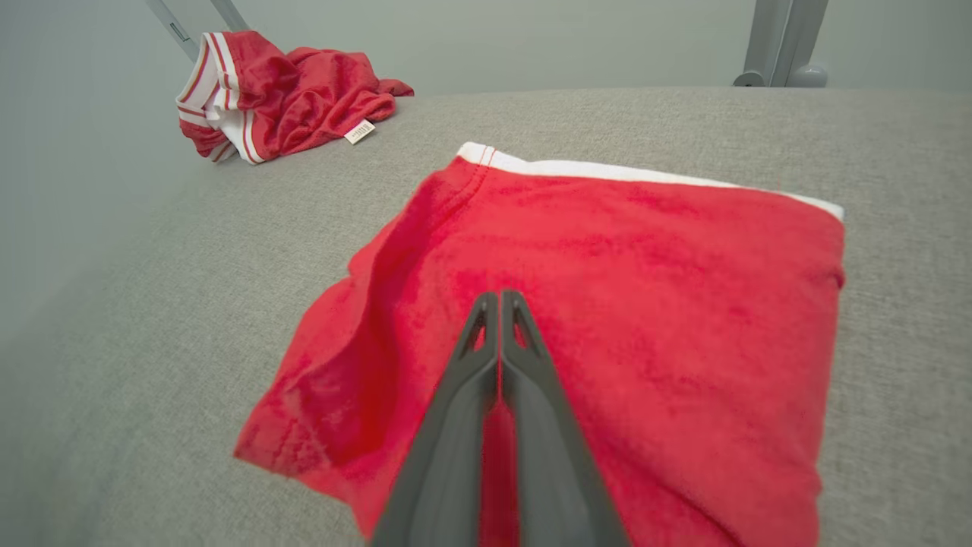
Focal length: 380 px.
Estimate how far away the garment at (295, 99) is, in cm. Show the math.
Real size ≈ 21.4 cm
Edge pixels: (180, 93), (394, 105)
Size in pixels = √((394 − 180)² + (105 − 93)²) = 214 px
Depth = focal length × real size / size in pixels = 380 × 21.4 / 214 = 38.0 cm
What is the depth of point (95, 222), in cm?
67.4
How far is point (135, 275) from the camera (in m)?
0.31
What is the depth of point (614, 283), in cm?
12.0
